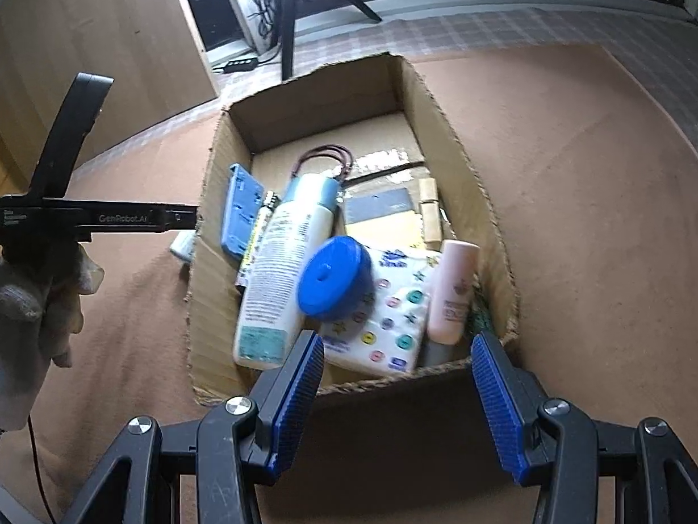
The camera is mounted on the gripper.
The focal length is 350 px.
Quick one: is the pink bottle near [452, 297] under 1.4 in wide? yes
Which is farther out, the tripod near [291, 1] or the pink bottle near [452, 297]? tripod
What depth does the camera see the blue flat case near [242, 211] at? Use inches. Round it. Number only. 10
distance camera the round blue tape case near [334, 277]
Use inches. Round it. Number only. 7
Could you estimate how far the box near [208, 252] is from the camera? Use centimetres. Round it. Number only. 20
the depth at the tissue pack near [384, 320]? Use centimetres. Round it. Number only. 18
